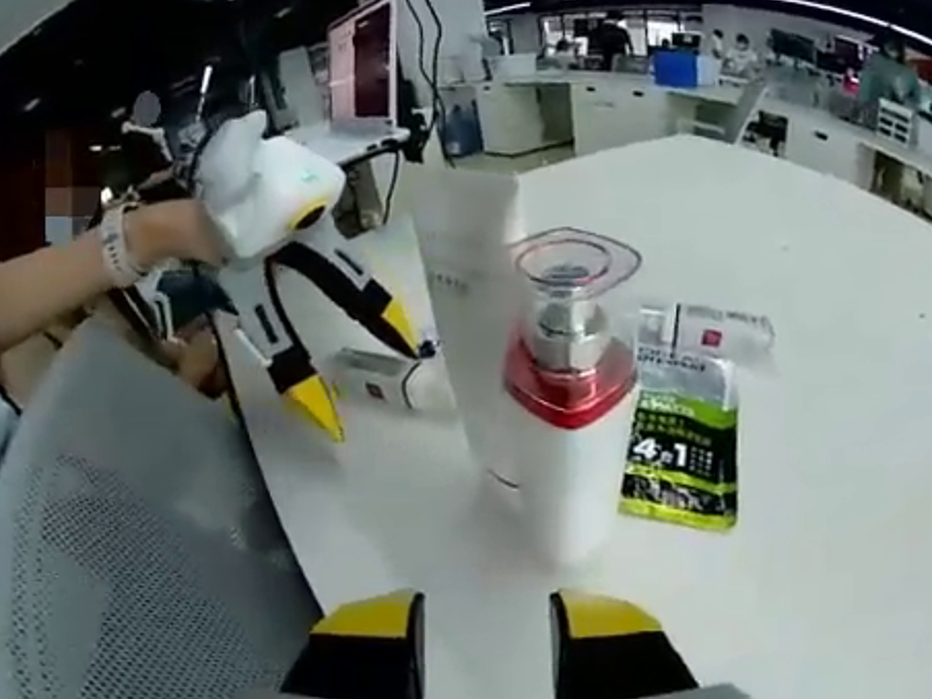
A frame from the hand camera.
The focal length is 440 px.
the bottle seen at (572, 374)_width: 0.042 metres.
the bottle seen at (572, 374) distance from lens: 0.128 metres.
